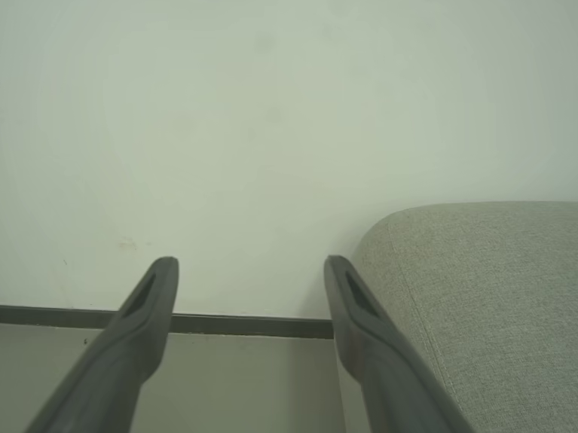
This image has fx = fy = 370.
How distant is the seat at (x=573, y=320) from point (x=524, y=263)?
7.2 centimeters
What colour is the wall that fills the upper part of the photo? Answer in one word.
White
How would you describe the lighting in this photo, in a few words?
Soft and slightly dim, darker toward the edges
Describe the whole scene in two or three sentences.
Two grey gripper fingers reach up from the bottom of the view in front of a plain, pale wall with a few faint marks. A dark baseboard runs along the foot of the wall above a grey floor. At the lower right is a rounded, fabric-covered piece of furniture, probably part of a sofa or padded seat.
